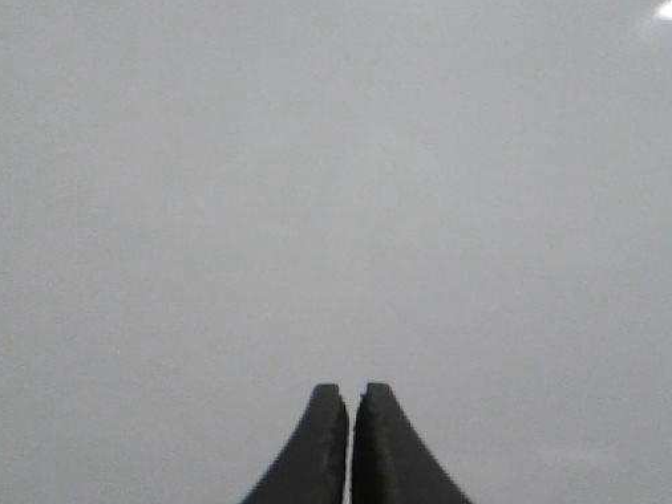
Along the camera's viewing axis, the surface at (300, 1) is 26.2 cm out.
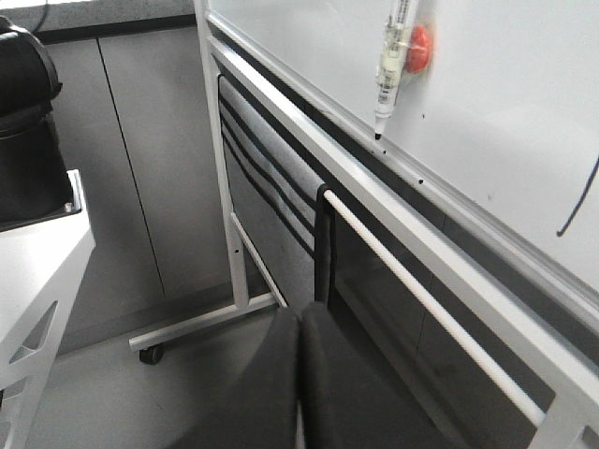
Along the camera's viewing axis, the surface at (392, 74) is 29.7 cm out.
